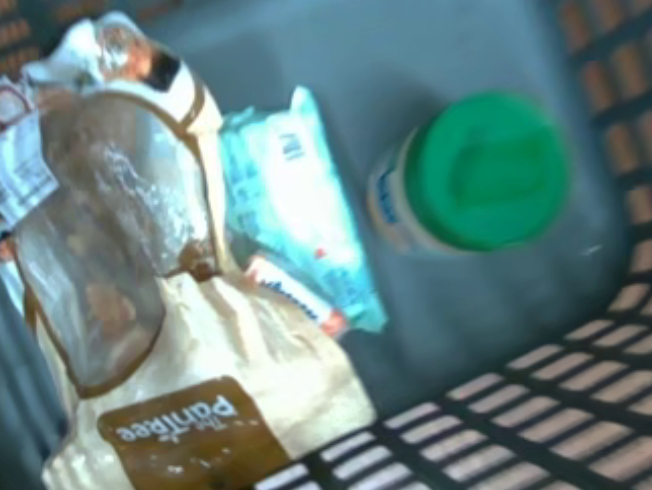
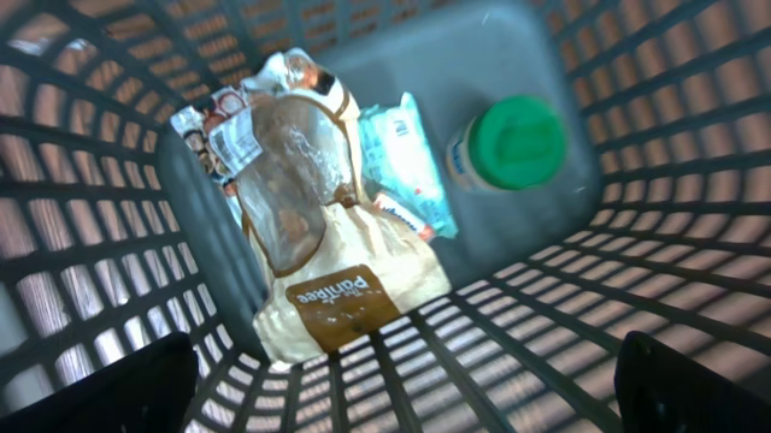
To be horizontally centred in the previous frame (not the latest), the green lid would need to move left.
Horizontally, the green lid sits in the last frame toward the right.
